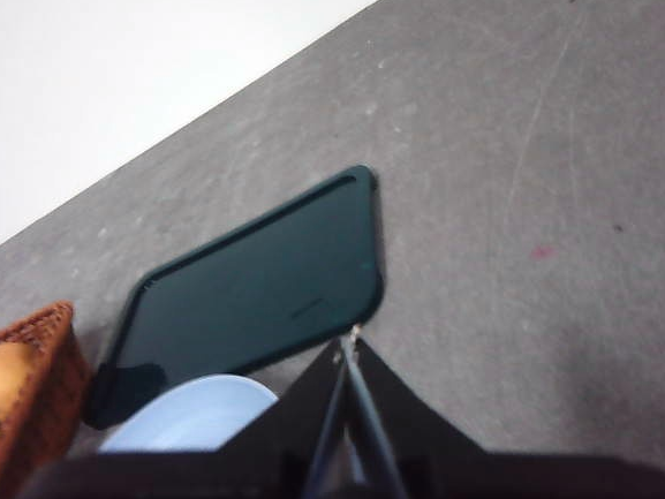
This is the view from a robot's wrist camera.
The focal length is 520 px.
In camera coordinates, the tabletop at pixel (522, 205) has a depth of 11.9 in.
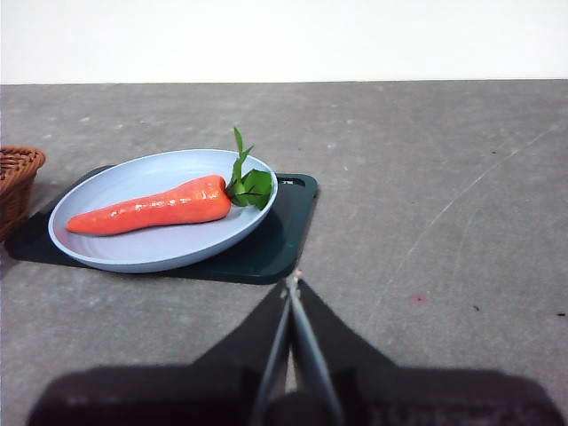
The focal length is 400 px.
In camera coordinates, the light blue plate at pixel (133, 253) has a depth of 13.2 in.
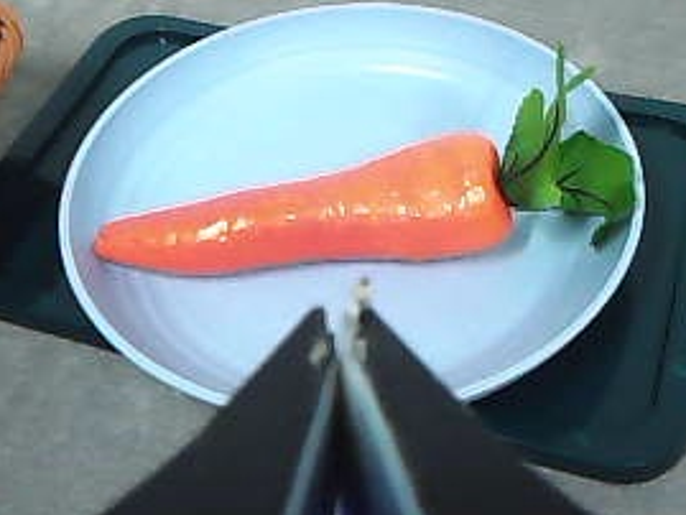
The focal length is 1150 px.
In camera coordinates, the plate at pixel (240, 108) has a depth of 17.4 in.
